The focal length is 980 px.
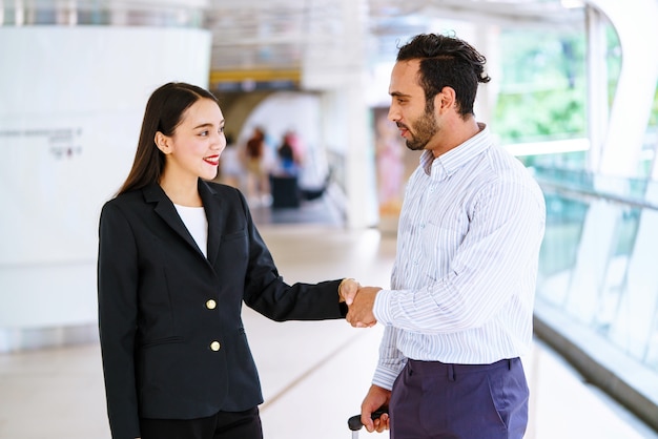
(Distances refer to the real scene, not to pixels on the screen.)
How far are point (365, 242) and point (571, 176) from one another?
22.9 ft

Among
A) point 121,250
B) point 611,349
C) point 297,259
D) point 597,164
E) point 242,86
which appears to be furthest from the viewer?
point 242,86

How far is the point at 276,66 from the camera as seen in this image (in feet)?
103

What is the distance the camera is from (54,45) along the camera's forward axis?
761cm

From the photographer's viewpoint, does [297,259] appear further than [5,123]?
Yes

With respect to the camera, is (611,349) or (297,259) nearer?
(611,349)

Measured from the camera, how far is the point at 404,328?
2488mm

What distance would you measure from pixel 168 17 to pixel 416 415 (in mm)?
6126

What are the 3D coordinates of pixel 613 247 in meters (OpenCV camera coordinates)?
(2.01, 0.20, 6.95)

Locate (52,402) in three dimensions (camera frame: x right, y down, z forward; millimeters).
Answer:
(-1749, 1158, 6203)

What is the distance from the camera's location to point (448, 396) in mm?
2527

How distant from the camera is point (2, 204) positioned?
764 centimetres

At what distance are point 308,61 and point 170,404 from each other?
22252 millimetres

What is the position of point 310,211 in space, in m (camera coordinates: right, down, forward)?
(-0.42, -0.18, 22.44)

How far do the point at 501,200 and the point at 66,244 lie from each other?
5.89m

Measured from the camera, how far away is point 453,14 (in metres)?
13.5

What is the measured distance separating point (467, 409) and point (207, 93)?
113 centimetres

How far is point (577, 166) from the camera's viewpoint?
444 inches

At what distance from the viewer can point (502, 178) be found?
2436mm

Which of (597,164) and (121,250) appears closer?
(121,250)

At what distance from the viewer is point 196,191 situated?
111 inches

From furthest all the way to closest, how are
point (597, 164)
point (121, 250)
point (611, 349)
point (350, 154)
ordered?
point (350, 154) → point (597, 164) → point (611, 349) → point (121, 250)

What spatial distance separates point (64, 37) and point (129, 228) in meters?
5.42
